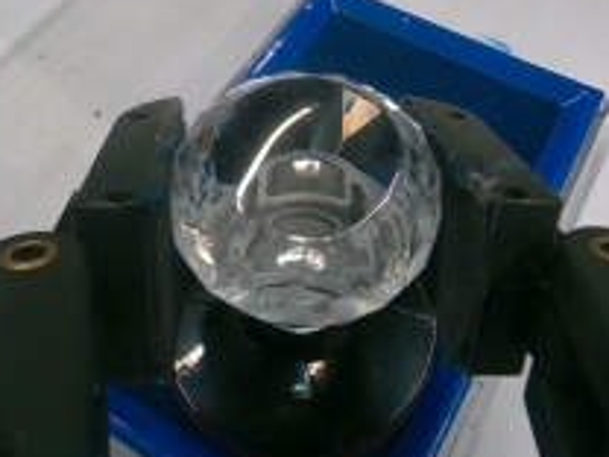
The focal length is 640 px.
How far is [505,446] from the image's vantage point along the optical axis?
0.141 metres

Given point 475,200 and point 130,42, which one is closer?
point 475,200

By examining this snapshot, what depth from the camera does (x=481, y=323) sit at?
0.089 m

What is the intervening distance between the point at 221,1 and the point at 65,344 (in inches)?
6.38

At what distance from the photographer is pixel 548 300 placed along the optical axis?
0.274 ft

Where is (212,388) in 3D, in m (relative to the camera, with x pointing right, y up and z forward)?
(-0.015, -0.026, 0.103)

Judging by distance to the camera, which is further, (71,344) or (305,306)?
(305,306)

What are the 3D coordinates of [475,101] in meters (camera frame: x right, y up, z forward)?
(0.044, 0.033, 0.167)

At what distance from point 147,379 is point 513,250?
0.171 ft

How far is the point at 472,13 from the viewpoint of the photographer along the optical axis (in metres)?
0.201

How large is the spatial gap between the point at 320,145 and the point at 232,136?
0.042 ft

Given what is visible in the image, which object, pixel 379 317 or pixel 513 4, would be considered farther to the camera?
pixel 513 4

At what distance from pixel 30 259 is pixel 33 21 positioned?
0.147m

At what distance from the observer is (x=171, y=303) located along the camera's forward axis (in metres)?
0.091

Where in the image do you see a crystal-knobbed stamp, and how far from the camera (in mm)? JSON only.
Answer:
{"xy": [305, 200], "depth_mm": 89}

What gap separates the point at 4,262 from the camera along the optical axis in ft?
0.243

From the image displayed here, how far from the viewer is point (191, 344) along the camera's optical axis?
0.106 m

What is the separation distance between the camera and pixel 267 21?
0.197 metres
